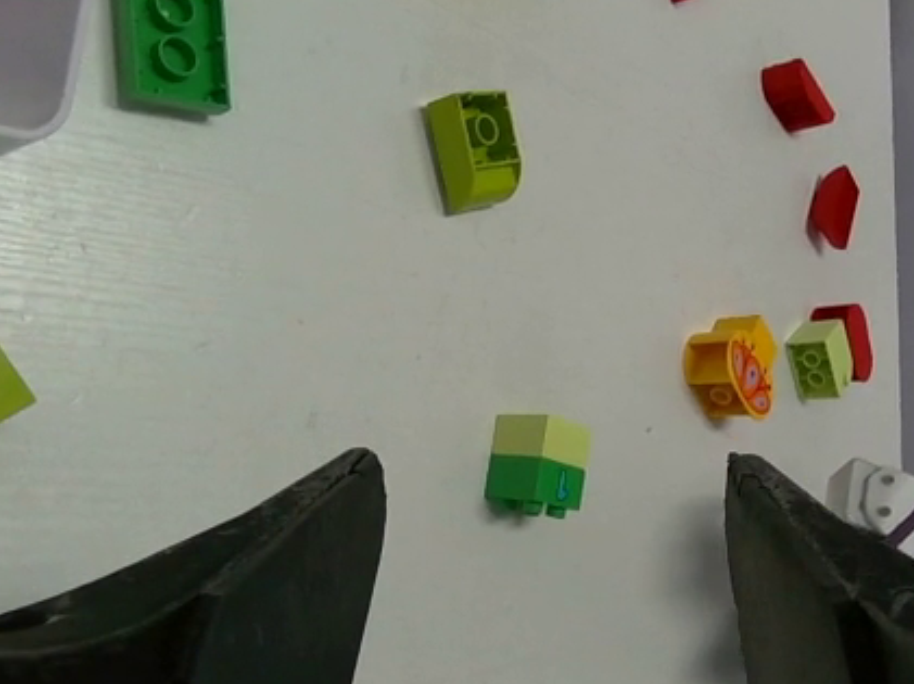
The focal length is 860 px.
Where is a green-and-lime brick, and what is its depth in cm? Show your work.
Pixel: (537, 463)
Edge pixels: (530, 516), (544, 415)
Size in pixels = sqrt((544 - 530)**2 + (516 - 415)**2) = 102 px
Physical size ~ 4.6 cm
Distance = focal length * physical size / size in pixels = 860 * 4.6 / 102 = 38.8 cm
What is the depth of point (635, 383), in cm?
48.2
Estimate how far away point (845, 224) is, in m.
0.68
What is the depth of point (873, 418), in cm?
76.5
